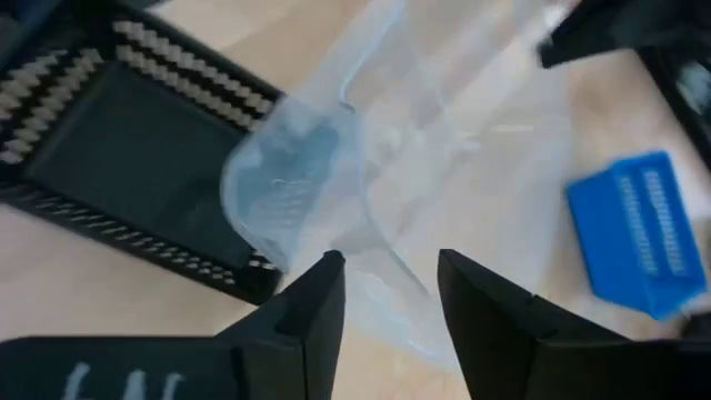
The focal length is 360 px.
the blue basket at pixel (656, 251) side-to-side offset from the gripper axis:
Right 13 in
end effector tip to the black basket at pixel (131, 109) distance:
8 in
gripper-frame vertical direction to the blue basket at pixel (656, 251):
Down
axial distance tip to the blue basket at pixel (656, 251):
10 in
